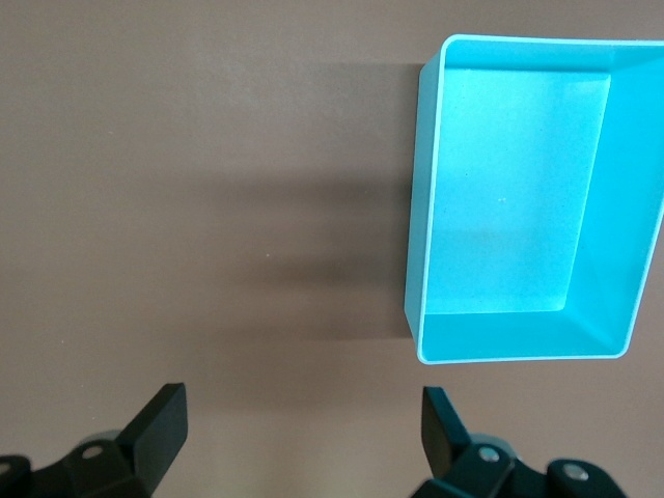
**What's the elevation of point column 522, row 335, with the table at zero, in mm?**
Approximately 61 millimeters.

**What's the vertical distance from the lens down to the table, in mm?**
Approximately 475 millimeters.

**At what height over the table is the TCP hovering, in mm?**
Approximately 333 millimeters.

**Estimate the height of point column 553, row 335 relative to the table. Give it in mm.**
Approximately 64 millimeters.

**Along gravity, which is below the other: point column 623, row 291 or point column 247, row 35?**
Point column 247, row 35.

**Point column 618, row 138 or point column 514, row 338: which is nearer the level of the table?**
Point column 618, row 138.

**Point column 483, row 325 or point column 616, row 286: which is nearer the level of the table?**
Point column 483, row 325.

